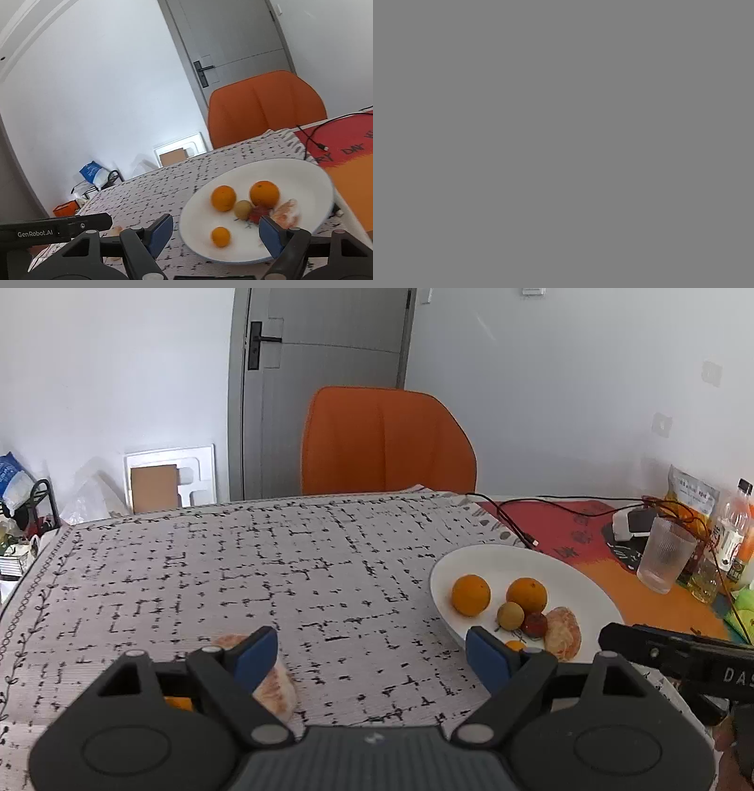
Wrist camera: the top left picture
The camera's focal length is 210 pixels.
> To grasp the small tan round fruit @ column 242, row 209, what opening width is needed, in centimeters?
2.4
